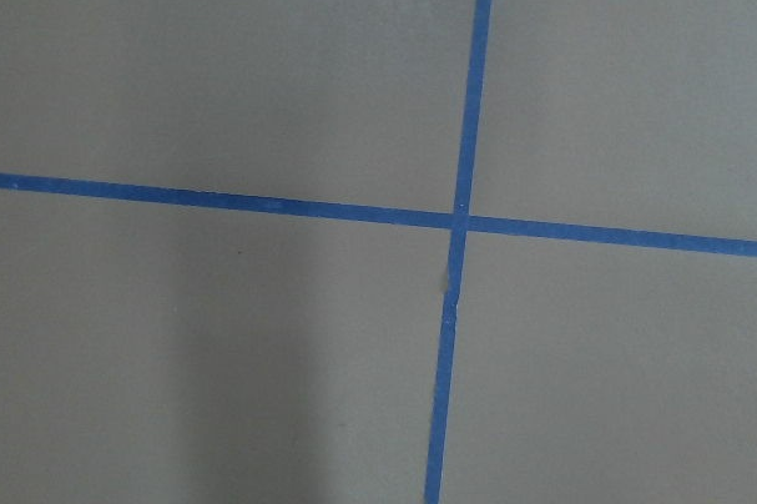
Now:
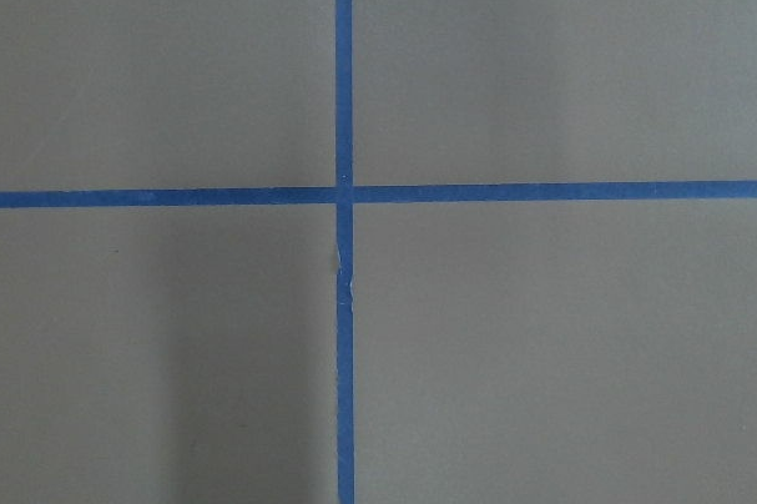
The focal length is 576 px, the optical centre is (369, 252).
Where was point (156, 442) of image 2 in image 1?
[259, 433]
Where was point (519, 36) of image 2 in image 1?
[637, 93]
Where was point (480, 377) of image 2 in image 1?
[565, 401]
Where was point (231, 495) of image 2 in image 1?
[325, 488]
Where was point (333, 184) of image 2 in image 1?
[450, 211]
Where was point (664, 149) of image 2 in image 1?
[754, 210]
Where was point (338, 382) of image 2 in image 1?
[435, 393]
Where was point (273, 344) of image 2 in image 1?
[379, 353]
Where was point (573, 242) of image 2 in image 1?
[663, 287]
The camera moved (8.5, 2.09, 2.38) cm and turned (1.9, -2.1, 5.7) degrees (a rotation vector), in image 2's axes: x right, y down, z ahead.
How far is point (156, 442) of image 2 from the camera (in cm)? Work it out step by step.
Same point in image 1: (259, 433)
Lens distortion: small
With the camera's turn undone = (259, 433) rotated by (-1.9, 2.1, -5.7) degrees = (299, 462)
Parallax in x = 299 - 156 = 143 px
Pixels from centre = 299 - 369 = -70 px
Depth = (focal length × move right - pixels from centre × move ahead) / parallax = (576 × 8.5 - (-70) × 2.38) / 143 = (4896 - (-166.6)) / 143 = 5062.6 / 143 = 35.4 cm
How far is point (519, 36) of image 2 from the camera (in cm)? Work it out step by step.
Same point in image 1: (637, 93)
Lens distortion: small
With the camera's turn undone = (637, 93) rotated by (-1.9, 2.1, -5.7) degrees = (644, 84)
Parallax in x = 644 - 519 = 125 px
Pixels from centre = 644 - 369 = 275 px
Depth = (focal length × move right - pixels from centre × move ahead) / parallax = (576 × 8.5 - 275 × 2.38) / 125 = (4896 - 654.5) / 125 = 4241.5 / 125 = 33.9 cm
